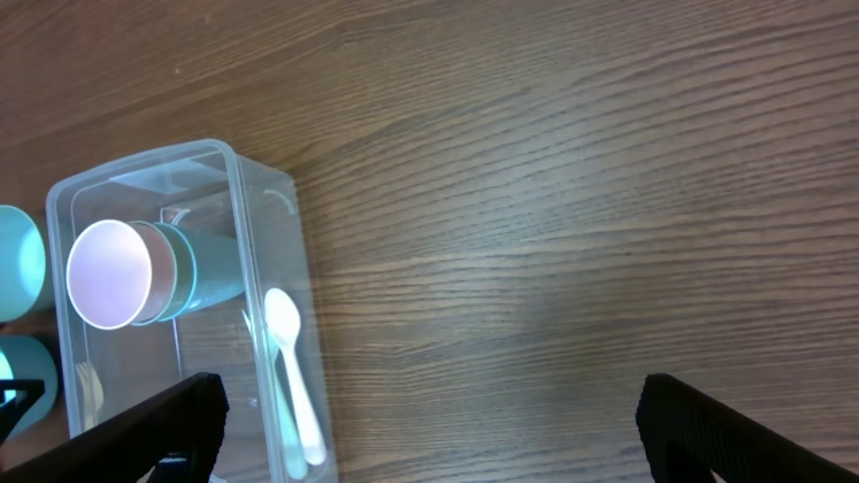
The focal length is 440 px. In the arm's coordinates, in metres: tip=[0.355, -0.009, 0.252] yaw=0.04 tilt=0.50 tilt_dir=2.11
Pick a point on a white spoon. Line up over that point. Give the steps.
White spoon: at (282, 310)
Where the gripper would land: (510, 287)
Error right in the image ≈ -0.208 m
Error up in the image ≈ -0.028 m
Image right, in the arm's axes = (cos(yaw), sin(yaw)) = (cos(0.04), sin(0.04)) = (0.999, 0.040)
Image up, in the arm's axes = (-sin(yaw), cos(yaw)) = (-0.040, 0.999)
Move = error right × image right + error up × image up = -0.208 × (0.999, 0.040) + (-0.028) × (-0.040, 0.999) = (-0.207, -0.036) m
Goal = tip + move = (0.355, -0.009) + (-0.207, -0.036) = (0.148, -0.045) m
Length of the move = √((-0.207)² + (-0.036)²) = 0.210 m
Lined up before moving (within 0.02 m)? 0.210 ≥ 0.02, so no
